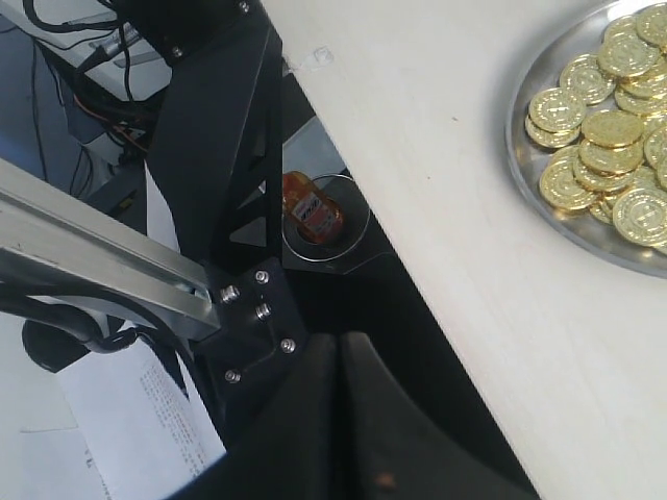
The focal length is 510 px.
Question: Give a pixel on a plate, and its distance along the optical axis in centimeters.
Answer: <518, 156>, 34.5cm

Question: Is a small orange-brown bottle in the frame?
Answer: Yes

